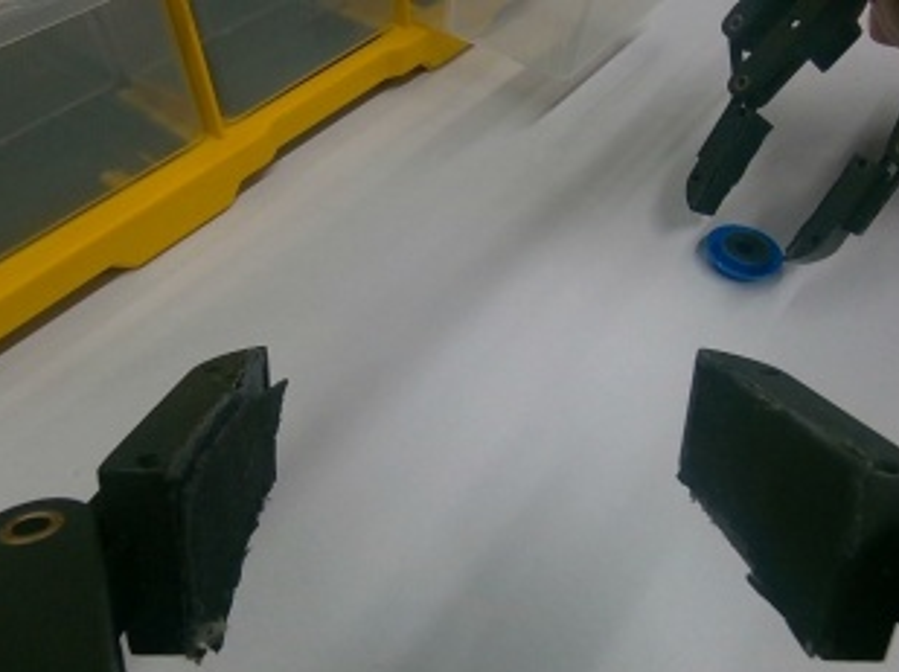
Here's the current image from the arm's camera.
Operator: How wide is the blue disc at pixel (743, 254) from the gripper's point of view? Measure in centimeters. Roughly is fine.
Robot: 3
Operator: How long would a straight line from the blue disc at pixel (743, 254) to the yellow organizer at pixel (42, 132) be? Measure in centimeters. Roughly is fine.
Robot: 26
Operator: Which has the lower depth value, the yellow organizer at pixel (42, 132) or the blue disc at pixel (743, 254)?
Robot: yellow organizer
